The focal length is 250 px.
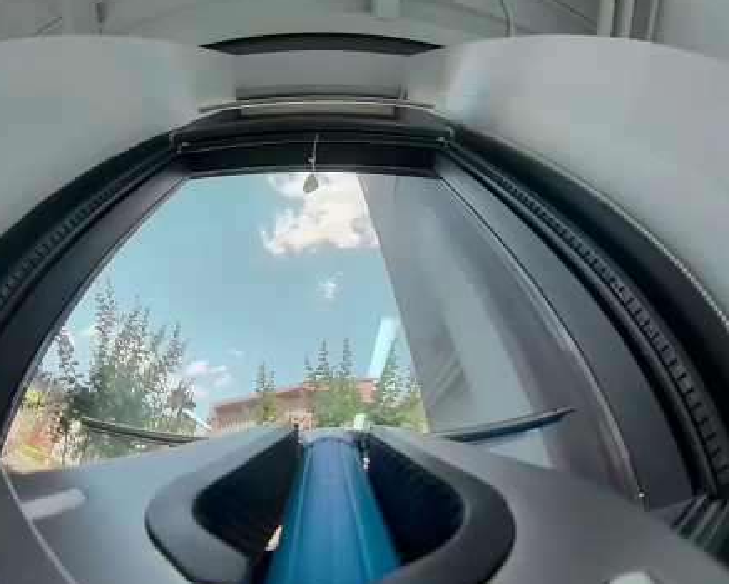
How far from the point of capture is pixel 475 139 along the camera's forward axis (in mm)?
515

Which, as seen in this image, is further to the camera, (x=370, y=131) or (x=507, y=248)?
(x=370, y=131)

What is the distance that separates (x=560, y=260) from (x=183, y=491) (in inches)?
15.12

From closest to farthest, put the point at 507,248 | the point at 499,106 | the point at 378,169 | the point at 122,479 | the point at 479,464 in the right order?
the point at 122,479
the point at 479,464
the point at 507,248
the point at 499,106
the point at 378,169

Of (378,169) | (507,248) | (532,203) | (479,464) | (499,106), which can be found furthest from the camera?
(378,169)

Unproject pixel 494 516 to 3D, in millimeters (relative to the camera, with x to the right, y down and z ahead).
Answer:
(31, 49, 42)

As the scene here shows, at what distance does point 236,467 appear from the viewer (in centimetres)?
5.5

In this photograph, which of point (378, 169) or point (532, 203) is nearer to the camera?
point (532, 203)

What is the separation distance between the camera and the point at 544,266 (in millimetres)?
305

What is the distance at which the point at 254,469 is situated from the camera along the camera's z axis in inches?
2.51

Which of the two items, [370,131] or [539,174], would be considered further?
[370,131]

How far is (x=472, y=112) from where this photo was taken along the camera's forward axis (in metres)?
0.560

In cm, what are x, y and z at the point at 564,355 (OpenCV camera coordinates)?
(25.3, 7.6, 27.4)

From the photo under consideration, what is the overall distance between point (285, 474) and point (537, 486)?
0.087 metres

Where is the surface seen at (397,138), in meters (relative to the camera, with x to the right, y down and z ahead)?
(0.082, -0.360, 0.548)

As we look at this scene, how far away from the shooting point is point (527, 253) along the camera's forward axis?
33.6 centimetres

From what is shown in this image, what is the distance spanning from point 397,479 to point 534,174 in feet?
1.535

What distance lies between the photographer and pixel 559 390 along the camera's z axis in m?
0.273

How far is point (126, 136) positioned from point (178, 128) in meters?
0.220

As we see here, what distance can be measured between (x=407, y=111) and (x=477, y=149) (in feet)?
2.151

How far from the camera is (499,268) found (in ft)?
1.371

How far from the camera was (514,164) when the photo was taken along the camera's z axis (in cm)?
40.6

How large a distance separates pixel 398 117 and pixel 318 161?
74.9cm
